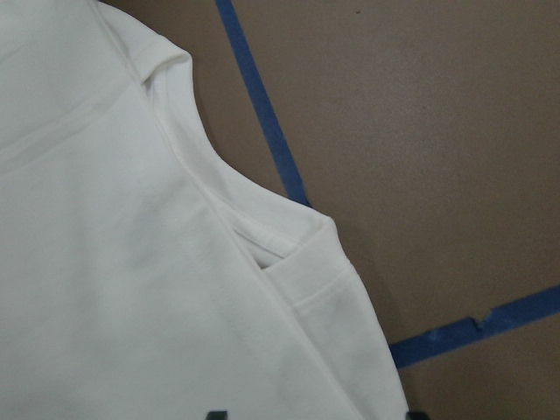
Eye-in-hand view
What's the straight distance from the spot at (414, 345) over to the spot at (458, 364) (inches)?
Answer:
Approx. 0.7 in
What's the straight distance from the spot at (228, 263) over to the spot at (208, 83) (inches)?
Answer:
Approx. 4.5 in
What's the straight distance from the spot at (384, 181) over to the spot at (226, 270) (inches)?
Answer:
Approx. 3.5 in
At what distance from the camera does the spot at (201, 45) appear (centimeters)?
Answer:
Approx. 25.9 cm
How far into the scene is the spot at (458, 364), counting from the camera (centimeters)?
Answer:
Approx. 16.4 cm
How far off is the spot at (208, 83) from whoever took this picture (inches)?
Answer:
Approx. 9.7 in
